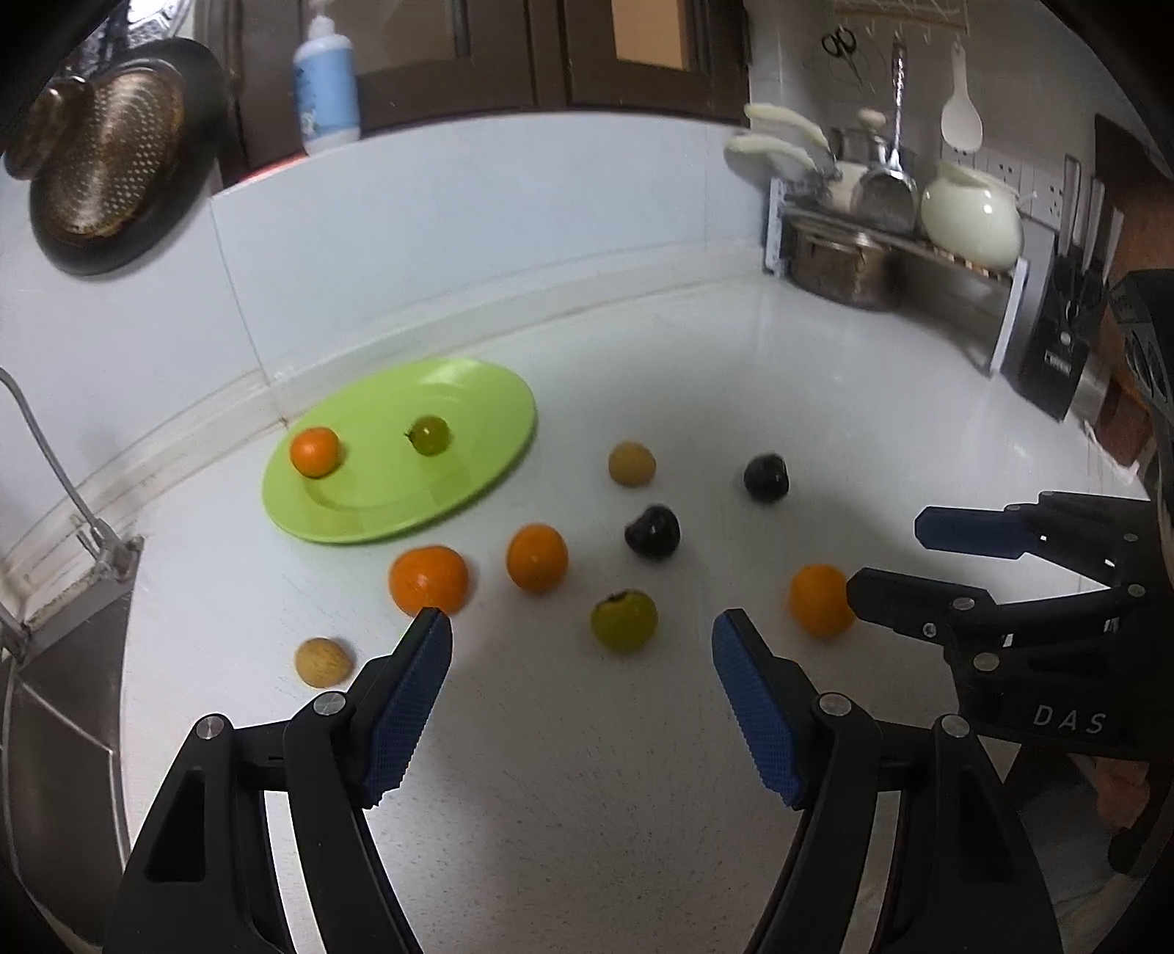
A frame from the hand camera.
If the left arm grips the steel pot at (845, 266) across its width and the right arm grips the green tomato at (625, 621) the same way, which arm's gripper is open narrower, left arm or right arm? Right arm
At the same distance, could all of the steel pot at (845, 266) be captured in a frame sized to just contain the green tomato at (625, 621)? No
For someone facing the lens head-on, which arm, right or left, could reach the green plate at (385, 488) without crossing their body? Right
